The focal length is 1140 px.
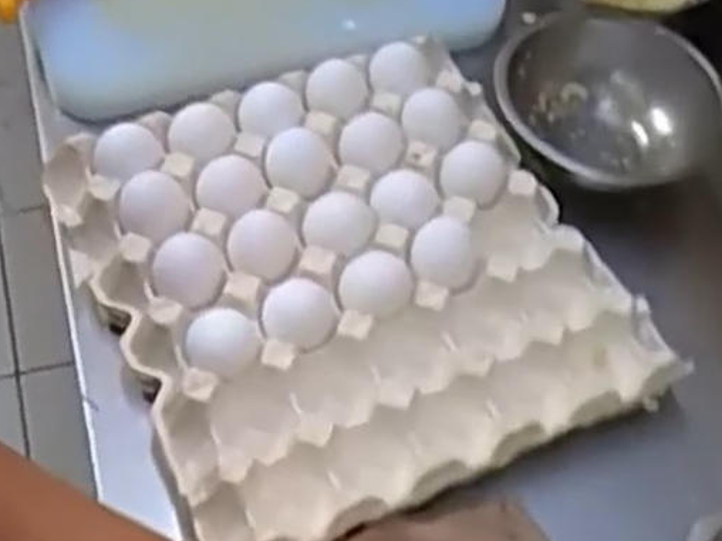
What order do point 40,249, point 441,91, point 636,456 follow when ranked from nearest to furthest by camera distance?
point 636,456 → point 441,91 → point 40,249

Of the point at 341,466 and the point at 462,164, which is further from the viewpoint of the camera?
the point at 462,164

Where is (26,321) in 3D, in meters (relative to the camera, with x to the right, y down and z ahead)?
(-0.559, 0.085, 1.889)

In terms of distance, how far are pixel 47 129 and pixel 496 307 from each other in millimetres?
361

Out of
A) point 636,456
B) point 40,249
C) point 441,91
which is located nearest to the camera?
point 636,456

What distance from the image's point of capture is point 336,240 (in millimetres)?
686

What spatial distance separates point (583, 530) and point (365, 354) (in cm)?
16.0

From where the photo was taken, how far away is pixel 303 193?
0.698 metres

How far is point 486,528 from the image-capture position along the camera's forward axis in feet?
2.015

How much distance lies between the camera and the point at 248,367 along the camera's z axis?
2.054 ft

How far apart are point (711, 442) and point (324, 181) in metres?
0.314

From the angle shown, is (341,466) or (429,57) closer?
(341,466)

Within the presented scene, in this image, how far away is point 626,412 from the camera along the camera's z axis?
65.9 cm

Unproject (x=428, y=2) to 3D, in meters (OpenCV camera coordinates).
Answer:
(0.050, -0.200, 0.840)

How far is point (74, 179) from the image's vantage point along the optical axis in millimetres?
712

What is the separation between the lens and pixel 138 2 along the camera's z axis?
843 millimetres

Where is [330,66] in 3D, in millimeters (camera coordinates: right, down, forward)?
(-21, -138, 760)

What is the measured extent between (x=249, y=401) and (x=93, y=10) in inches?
14.01

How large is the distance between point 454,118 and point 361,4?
149 millimetres

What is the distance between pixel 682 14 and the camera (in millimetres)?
852

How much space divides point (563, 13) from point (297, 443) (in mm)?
386

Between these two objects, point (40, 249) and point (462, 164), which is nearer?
point (462, 164)

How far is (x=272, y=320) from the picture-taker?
2.131 feet
